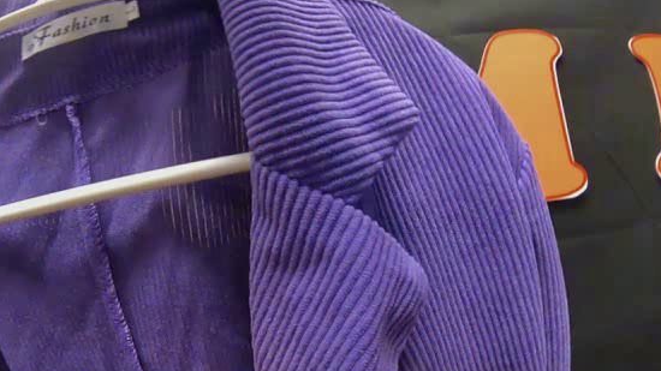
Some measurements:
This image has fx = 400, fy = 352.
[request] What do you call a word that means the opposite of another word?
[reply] An antonym
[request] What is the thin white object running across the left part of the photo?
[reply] A clothes hanger
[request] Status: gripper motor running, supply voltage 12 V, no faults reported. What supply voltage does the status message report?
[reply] 12 V
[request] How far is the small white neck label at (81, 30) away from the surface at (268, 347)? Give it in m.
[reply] 0.167 metres
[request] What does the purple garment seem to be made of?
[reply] It seems to be made of ribbed corduroy fabric.
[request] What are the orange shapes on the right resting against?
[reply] A black background
